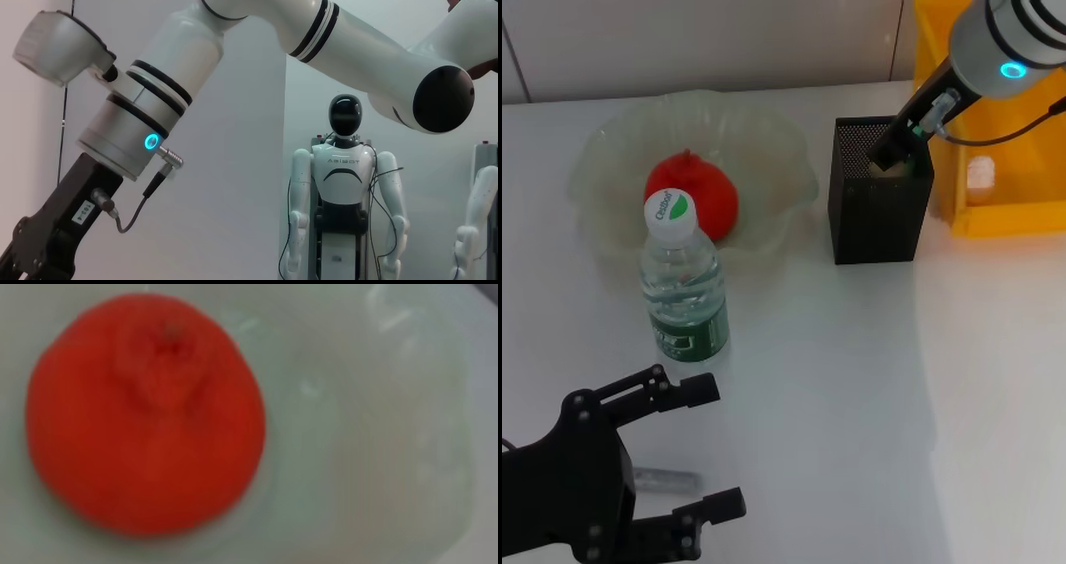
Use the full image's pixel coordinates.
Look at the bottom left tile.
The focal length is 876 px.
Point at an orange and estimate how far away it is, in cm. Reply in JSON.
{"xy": [144, 412], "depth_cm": 28.1}
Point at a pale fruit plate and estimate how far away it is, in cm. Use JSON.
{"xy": [404, 441], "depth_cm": 35.1}
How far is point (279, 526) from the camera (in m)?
0.336
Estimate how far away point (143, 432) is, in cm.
28.2
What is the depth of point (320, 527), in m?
0.339
